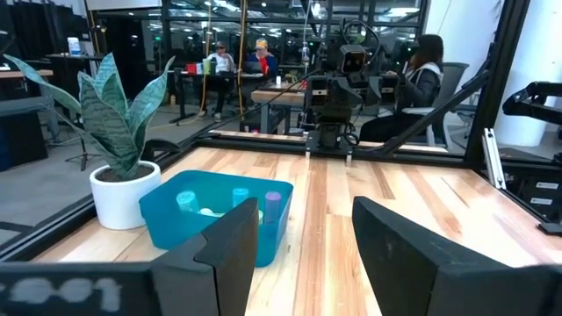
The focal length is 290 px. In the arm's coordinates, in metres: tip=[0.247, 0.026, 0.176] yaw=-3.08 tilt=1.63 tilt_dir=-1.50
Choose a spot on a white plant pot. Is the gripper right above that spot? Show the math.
White plant pot: pixel (118, 196)
Spot straight below the gripper: below the picture
Offset right in the picture ≈ -0.234 m
Offset up in the picture ≈ 0.258 m
Picture right, in the arm's axes = (cos(yaw), sin(yaw)) = (cos(-3.08), sin(-3.08)) = (-0.998, -0.062)
Picture up, in the arm's axes = (-sin(yaw), cos(yaw)) = (0.062, -0.998)
Move = offset right × picture right + offset up × picture up = -0.234 × (-0.998, -0.062) + 0.258 × (0.062, -0.998) = (0.250, -0.243) m
Goal = tip + move = (0.247, 0.026) + (0.250, -0.243) = (0.497, -0.217) m
Length of the move = √(0.250² + (-0.243)²) = 0.349 m
Lined up (within 0.02 m)? 0.349 ≥ 0.02, so no
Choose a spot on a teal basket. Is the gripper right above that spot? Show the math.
Teal basket: pixel (172, 224)
Spot straight below the gripper: below the picture
Offset right in the picture ≈ -0.143 m
Offset up in the picture ≈ 0.216 m
Picture right, in the arm's axes = (cos(yaw), sin(yaw)) = (cos(-3.08), sin(-3.08)) = (-0.998, -0.062)
Picture up, in the arm's axes = (-sin(yaw), cos(yaw)) = (0.062, -0.998)
Move = offset right × picture right + offset up × picture up = -0.143 × (-0.998, -0.062) + 0.216 × (0.062, -0.998) = (0.156, -0.207) m
Goal = tip + move = (0.247, 0.026) + (0.156, -0.207) = (0.403, -0.181) m
Length of the move = √(0.156² + (-0.207)²) = 0.259 m
Lined up (within 0.02 m)? 0.259 ≥ 0.02, so no
